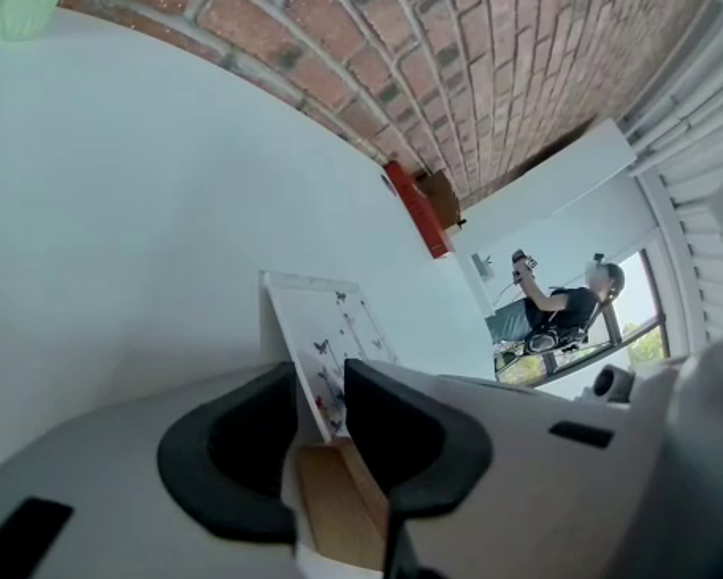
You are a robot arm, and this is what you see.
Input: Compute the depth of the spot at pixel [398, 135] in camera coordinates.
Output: Approx. 43.1 cm
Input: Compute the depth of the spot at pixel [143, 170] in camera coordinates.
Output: Approx. 7.6 cm
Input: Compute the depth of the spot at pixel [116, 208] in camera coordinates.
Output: Approx. 6.3 cm
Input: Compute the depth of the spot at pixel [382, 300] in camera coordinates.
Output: Approx. 23.6 cm
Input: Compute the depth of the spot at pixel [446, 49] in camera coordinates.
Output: Approx. 25.2 cm
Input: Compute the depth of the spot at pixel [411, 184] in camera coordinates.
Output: Approx. 52.8 cm
